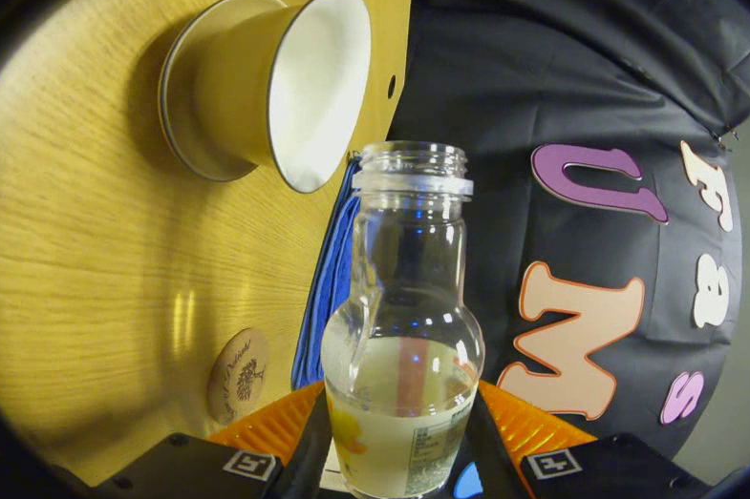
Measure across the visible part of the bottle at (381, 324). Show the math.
Actual span: about 5.4 cm
Edges: (324, 329), (474, 318)
Span in pixels = sqrt((474 - 324)^2 + (329 - 318)^2) = 150 px
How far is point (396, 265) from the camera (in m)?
0.096
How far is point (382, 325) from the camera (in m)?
0.094
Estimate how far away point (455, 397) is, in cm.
9.5
